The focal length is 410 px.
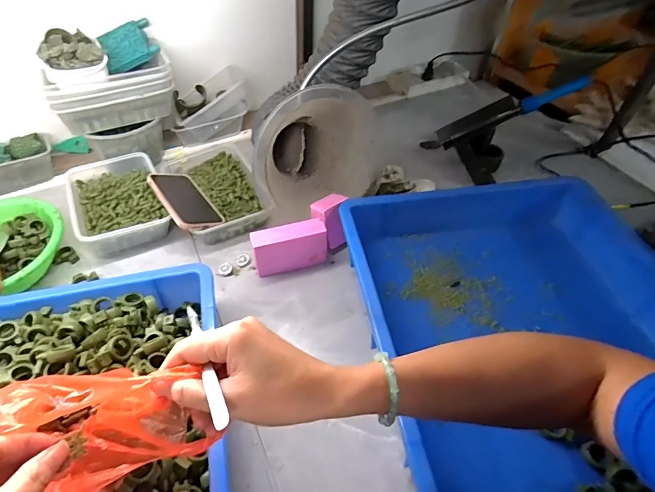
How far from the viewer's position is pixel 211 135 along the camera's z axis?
0.865 meters

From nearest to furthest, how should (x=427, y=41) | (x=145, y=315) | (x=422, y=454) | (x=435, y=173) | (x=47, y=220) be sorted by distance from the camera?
1. (x=422, y=454)
2. (x=145, y=315)
3. (x=47, y=220)
4. (x=435, y=173)
5. (x=427, y=41)

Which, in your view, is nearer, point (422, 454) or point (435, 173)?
point (422, 454)

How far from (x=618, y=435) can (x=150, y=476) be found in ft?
1.186

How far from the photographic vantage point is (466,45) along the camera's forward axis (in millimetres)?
1084

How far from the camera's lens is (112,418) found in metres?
0.306

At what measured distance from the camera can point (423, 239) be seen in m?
0.650

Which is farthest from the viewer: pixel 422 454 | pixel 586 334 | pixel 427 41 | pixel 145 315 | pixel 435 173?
pixel 427 41

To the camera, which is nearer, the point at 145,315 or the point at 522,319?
the point at 145,315

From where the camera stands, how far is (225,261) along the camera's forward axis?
635 mm

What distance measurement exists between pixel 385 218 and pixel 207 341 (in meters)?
0.413

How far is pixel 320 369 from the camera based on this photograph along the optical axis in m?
0.293

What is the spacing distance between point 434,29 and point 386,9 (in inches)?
16.79

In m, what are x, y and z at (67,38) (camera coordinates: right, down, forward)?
(-0.440, -0.352, 0.657)

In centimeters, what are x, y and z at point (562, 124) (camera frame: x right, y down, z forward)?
(52.3, -27.2, 97.7)

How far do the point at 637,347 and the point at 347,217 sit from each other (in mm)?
401

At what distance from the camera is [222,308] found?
58.1 cm

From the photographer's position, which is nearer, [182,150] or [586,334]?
[586,334]

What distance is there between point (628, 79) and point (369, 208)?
688mm

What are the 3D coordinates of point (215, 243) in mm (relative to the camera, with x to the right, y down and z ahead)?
(-187, -4, 663)

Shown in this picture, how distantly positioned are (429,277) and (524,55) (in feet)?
2.520

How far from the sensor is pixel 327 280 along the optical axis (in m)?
0.616

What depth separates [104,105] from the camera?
0.709 meters
